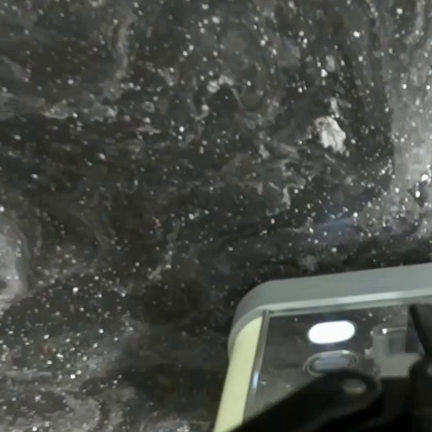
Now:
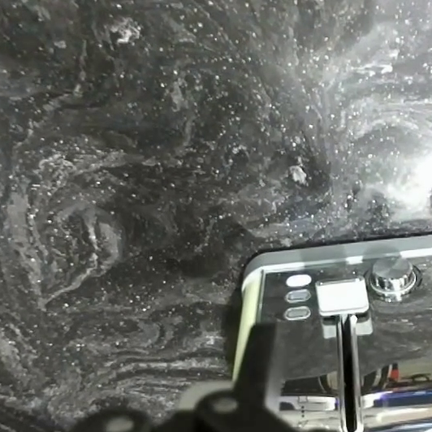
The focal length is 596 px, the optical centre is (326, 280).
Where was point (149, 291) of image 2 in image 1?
[78, 347]
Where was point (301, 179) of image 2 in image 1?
[337, 143]
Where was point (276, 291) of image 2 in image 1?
[290, 349]
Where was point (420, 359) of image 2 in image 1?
out of view
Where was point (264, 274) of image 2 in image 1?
[267, 319]
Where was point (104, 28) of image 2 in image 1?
out of view
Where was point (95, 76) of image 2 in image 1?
out of view
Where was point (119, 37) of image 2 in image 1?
out of view
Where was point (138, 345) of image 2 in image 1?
out of view
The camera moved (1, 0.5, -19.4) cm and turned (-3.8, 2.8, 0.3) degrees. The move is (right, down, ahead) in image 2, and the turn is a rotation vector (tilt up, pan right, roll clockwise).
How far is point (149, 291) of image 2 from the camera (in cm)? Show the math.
In image 1: (78, 347)
Lens distortion: small
With the camera's turn undone = (78, 347) rotated by (3.8, -2.8, -0.3) degrees = (45, 310)
Disparity in x = 45 − 149 = -104 px
Pixels from centre = 45 − 326 = -281 px
Depth = (focal length × move right − pixels from centre × move ahead) ÷ disparity = (596 × 1 − (-281) × (-19.4)) ÷ (-104) = (596 − 5451.4) ÷ (-104) = -4855.4 ÷ (-104) = 46.7 cm
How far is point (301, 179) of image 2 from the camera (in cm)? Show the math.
In image 1: (337, 143)
Lens distortion: small
With the camera's turn undone = (337, 143) rotated by (3.8, -2.8, -0.3) degrees = (307, 101)
Disparity in y = 101 − 179 = -78 px
Pixels from centre = 101 − 280 = -179 px
Depth = (focal length × move down − pixels from centre × move ahead) ÷ disparity = (596 × 0.5 − (-179) × (-19.4)) ÷ (-78) = (298 − 3472.6) ÷ (-78) = -3174.6 ÷ (-78) = 40.7 cm
